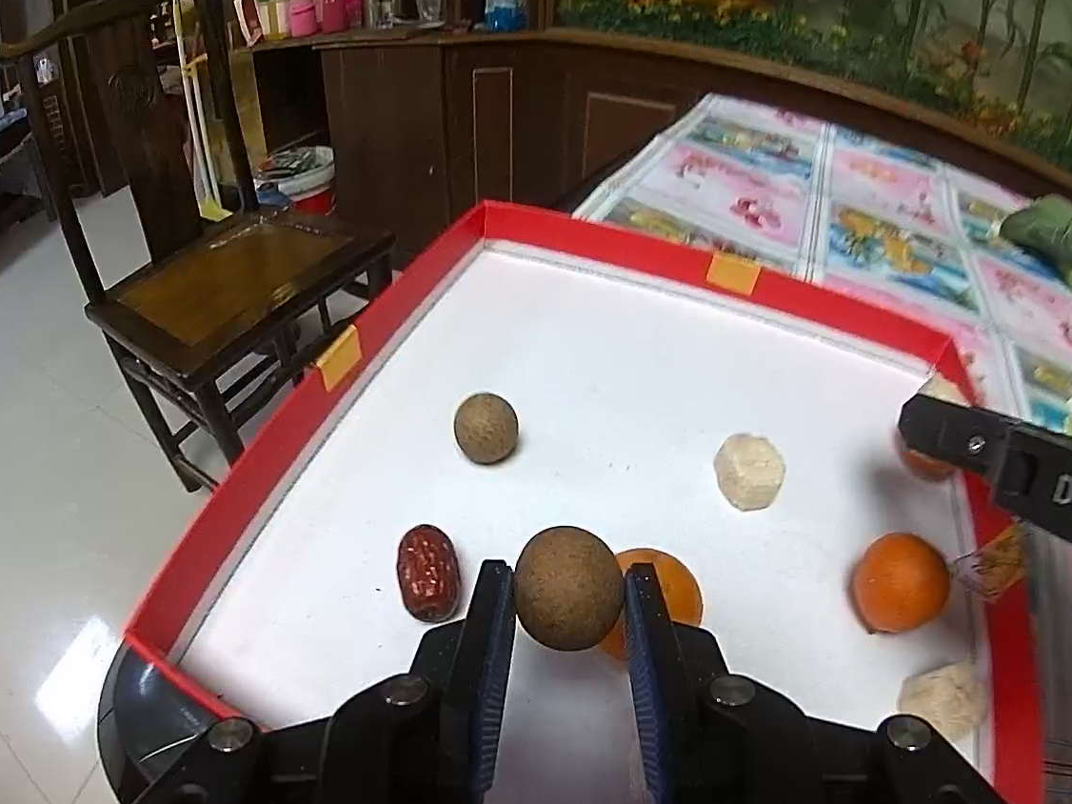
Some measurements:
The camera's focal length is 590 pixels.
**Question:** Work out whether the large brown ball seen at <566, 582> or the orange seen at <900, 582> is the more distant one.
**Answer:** The orange

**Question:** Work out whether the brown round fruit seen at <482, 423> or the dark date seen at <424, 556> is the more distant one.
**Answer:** The brown round fruit

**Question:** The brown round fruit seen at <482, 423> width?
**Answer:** 2.2 centimetres

